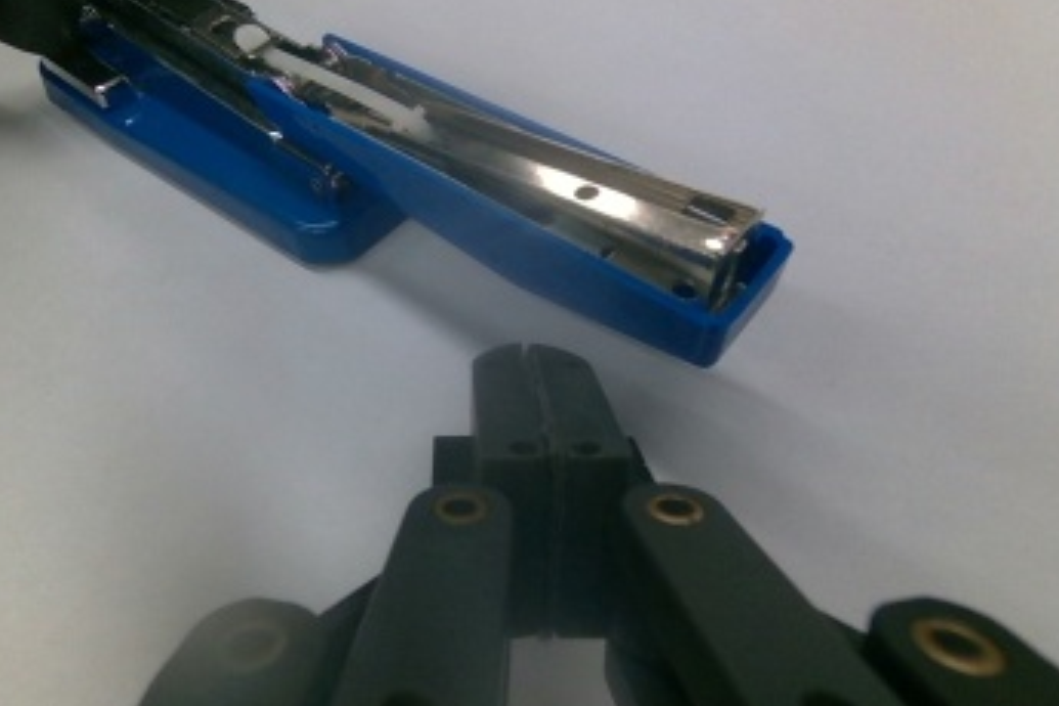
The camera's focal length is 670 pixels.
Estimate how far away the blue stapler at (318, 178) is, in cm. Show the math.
Actual size ~ 4.8 cm
Edge pixels: (288, 252), (371, 50)
Size in pixels = sqrt((371 - 288)**2 + (252 - 50)**2) = 218 px
Distance from the camera = focal length * actual size / size in pixels = 670 * 4.8 / 218 = 14.8 cm
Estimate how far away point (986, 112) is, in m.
0.175
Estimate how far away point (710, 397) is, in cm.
12.9
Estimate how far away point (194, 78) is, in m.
0.163
